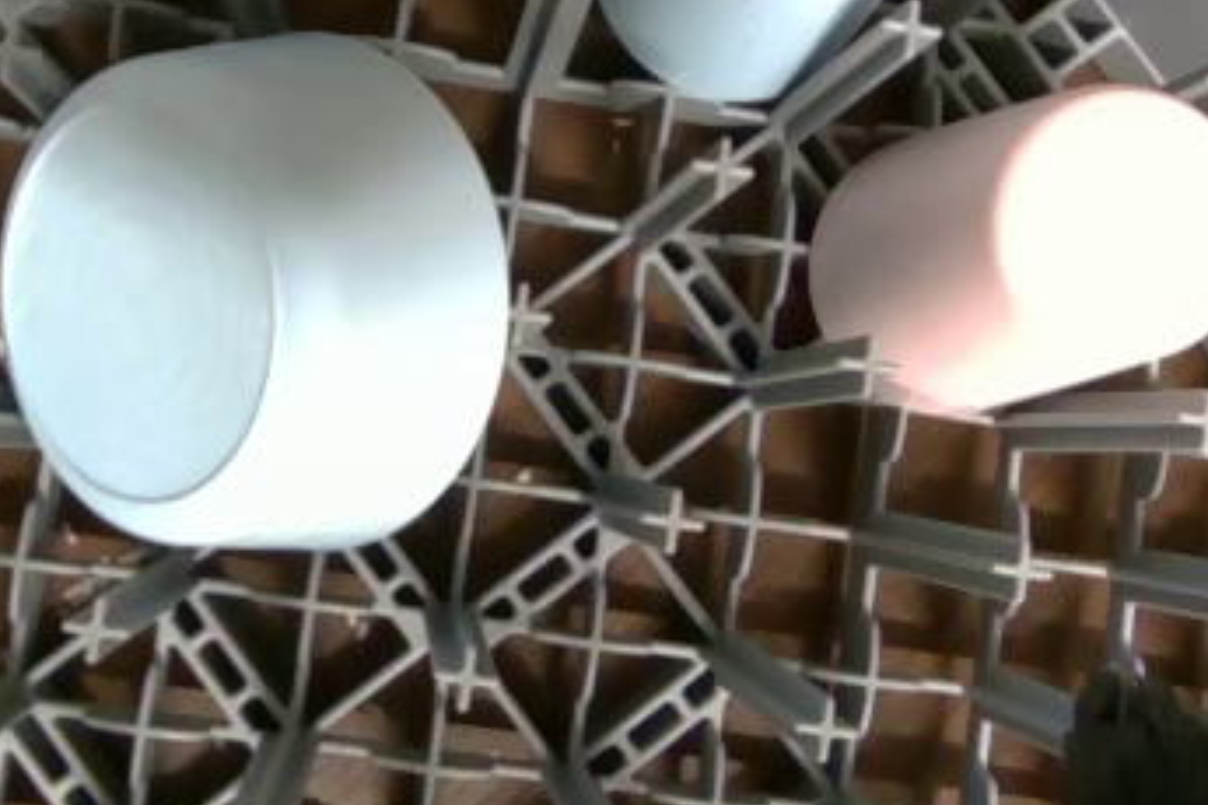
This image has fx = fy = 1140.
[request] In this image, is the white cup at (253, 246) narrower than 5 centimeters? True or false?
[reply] false
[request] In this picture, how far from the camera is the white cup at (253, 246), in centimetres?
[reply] 20.6
